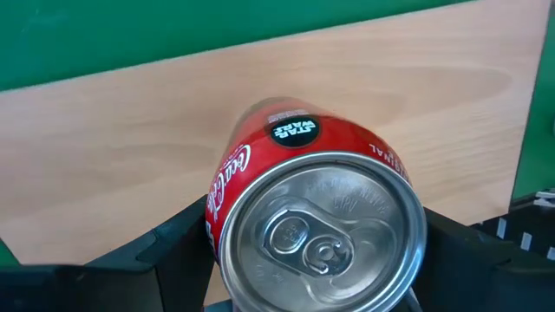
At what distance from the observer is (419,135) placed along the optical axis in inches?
8.63

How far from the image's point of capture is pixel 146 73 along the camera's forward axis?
165 mm

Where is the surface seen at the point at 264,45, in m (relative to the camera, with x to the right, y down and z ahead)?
(-0.010, -0.070, 0.173)

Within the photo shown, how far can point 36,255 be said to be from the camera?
191 mm

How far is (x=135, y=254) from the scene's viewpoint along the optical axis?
0.061 metres

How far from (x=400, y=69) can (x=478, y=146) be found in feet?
0.349

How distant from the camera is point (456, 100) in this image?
0.214 meters

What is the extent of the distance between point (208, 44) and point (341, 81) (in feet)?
0.330

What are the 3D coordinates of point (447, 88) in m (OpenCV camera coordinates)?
(0.125, -0.053, 0.209)

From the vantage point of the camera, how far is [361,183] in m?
0.076

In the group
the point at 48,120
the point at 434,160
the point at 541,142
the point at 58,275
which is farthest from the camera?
the point at 541,142

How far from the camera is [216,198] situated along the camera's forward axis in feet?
0.260

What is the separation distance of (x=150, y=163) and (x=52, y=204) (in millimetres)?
69

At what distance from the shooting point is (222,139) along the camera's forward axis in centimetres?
18.9

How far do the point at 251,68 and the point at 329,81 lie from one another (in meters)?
0.053

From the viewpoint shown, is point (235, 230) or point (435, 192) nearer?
point (235, 230)

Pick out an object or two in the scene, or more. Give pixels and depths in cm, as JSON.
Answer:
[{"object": "shelf board", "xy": [114, 174], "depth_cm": 18.2}, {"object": "held red can", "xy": [314, 224], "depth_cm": 7.6}]

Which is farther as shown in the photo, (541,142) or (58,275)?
(541,142)
